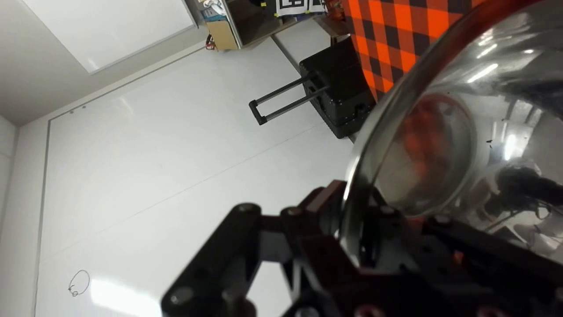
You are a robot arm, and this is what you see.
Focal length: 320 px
Input: Report the depth value at the spot at column 209, row 89. (Unit: m) Number only.
Output: 2.53
Input: Report the depth value at the spot at column 47, row 269. (Unit: m) Number only.
Output: 1.91
Input: Report the depth value at the spot at column 217, row 184. (Unit: m) Number only.
Output: 2.01
Input: Report the depth value at the spot at column 182, row 160. (Unit: m) Number only.
Output: 2.18
Input: Report the depth value at the spot at column 221, row 114. (Unit: m) Number only.
Output: 2.36
